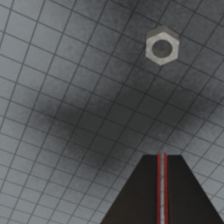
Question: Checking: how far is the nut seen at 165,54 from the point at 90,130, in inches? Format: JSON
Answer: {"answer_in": 2.8}

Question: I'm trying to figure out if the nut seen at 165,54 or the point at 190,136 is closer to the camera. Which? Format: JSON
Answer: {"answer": "nut seen at 165,54"}

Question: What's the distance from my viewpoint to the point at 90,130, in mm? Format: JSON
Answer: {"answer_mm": 231}

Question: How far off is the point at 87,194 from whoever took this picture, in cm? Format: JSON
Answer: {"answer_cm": 26.7}

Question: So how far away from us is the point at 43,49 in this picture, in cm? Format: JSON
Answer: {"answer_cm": 20.2}

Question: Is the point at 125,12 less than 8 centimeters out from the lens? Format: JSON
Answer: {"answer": false}

